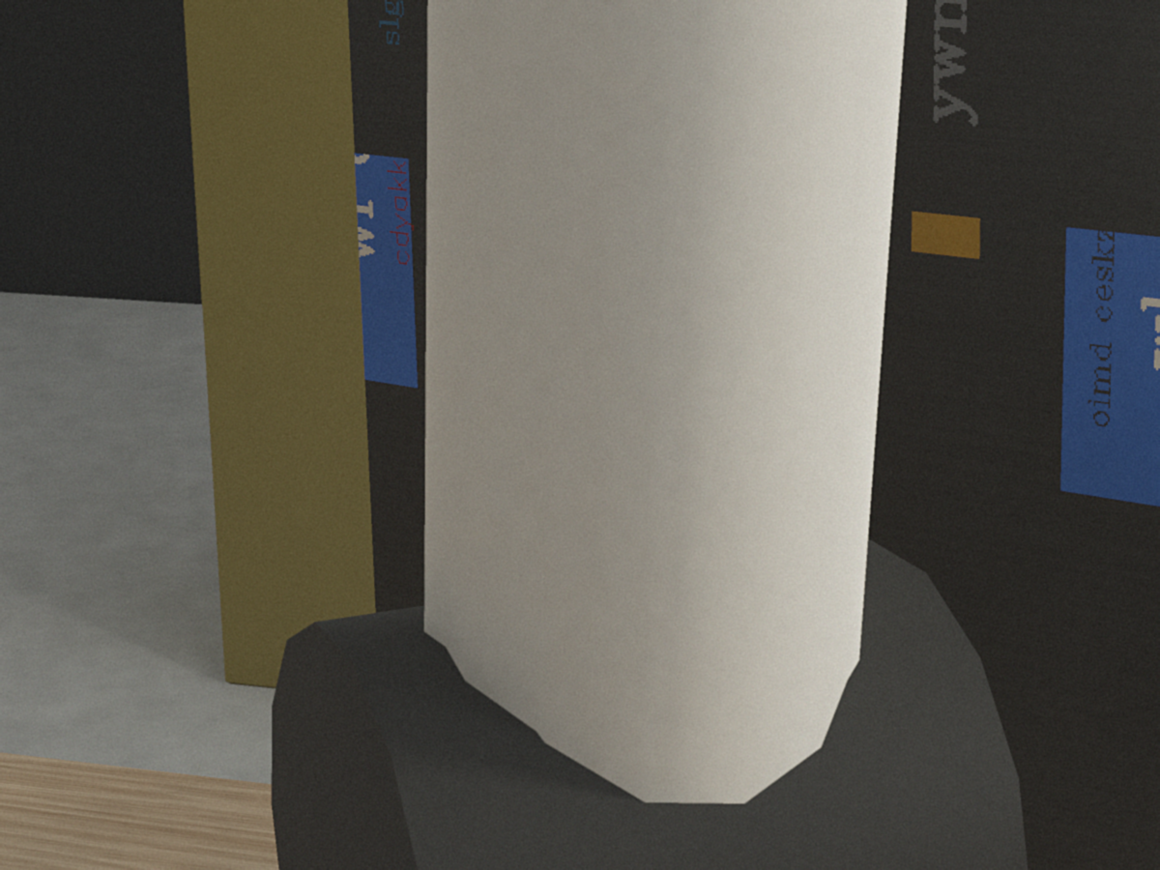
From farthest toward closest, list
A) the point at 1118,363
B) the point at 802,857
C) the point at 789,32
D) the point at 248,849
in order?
the point at 248,849 > the point at 1118,363 > the point at 802,857 > the point at 789,32

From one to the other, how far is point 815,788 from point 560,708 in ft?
0.13

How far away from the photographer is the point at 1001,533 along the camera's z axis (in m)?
0.54

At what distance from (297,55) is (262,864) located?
2.08 m

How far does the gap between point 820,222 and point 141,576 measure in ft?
9.88

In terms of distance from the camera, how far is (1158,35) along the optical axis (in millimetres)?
498

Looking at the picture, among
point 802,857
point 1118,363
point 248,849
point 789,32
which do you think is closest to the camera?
point 789,32

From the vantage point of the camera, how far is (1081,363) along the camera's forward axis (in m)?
0.52

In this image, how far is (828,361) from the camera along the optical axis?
380 millimetres

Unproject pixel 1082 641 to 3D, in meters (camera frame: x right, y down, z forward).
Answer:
(0.093, 0.038, 0.535)

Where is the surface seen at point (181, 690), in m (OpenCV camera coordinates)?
(-0.410, 0.263, 2.964)

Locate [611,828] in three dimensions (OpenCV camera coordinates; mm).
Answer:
(4, 54, 392)

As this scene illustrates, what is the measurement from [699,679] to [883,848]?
39 millimetres

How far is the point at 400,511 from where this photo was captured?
62.4cm

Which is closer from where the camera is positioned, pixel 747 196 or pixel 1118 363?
pixel 747 196

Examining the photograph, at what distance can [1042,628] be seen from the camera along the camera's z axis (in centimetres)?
53.9

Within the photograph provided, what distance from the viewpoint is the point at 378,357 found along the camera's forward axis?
2.025 ft

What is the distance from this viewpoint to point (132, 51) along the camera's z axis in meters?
4.59

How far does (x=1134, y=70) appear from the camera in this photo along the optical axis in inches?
19.77

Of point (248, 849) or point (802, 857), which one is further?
point (248, 849)

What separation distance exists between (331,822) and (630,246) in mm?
108
